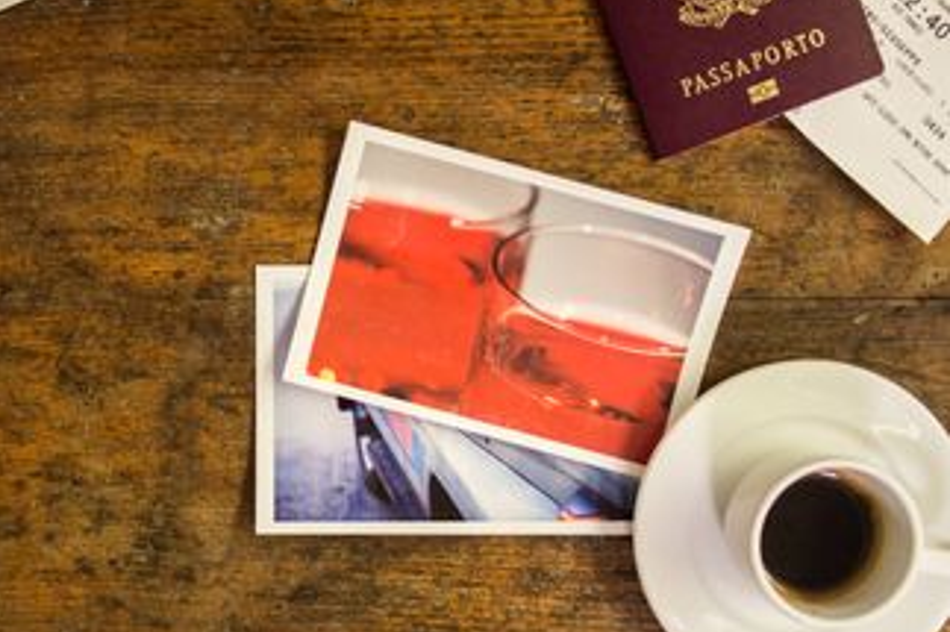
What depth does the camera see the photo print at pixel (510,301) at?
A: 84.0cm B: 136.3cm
A

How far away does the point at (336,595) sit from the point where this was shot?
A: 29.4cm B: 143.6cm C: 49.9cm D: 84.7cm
D

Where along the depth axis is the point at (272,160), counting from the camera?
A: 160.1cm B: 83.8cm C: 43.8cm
B

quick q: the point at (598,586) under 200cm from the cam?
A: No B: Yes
B

